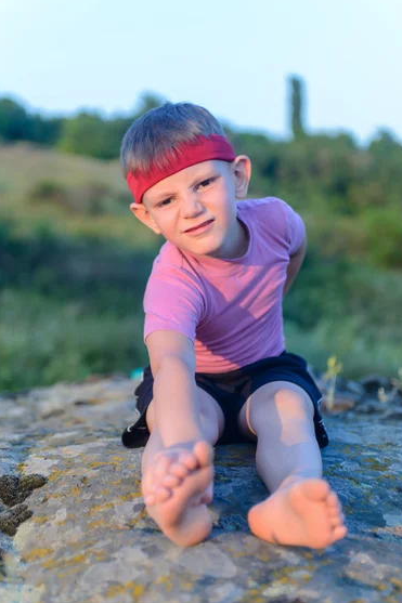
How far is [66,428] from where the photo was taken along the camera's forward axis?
122 inches

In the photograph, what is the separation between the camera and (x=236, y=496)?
193cm

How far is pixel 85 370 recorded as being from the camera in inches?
239

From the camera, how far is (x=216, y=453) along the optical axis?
7.63 ft

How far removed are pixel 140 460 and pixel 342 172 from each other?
26038 millimetres

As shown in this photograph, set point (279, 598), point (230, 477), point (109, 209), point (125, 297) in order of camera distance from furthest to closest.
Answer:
point (109, 209) > point (125, 297) > point (230, 477) > point (279, 598)

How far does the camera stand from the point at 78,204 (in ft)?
50.5

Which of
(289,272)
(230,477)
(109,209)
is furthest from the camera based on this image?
(109,209)

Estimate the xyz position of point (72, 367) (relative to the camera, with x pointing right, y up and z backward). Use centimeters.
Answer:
(-116, -59, -597)

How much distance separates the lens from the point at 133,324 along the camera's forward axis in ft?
27.9

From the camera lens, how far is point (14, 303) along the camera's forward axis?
8.53 m

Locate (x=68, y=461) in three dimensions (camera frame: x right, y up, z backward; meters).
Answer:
(-0.45, -0.55, -2.26)

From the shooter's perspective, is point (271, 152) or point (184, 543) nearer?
point (184, 543)

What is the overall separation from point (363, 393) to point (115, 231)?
10.3m

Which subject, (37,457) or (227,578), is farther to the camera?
(37,457)

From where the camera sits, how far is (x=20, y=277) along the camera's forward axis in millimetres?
10183

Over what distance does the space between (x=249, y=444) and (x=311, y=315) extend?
9778mm

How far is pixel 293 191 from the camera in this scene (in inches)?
1013

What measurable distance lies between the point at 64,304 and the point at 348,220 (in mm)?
14817

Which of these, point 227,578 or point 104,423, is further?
point 104,423

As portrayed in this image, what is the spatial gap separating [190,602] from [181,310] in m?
1.01

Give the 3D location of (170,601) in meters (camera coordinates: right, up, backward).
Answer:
(-0.06, -0.63, -1.39)

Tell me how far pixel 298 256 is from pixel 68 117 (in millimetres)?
22576
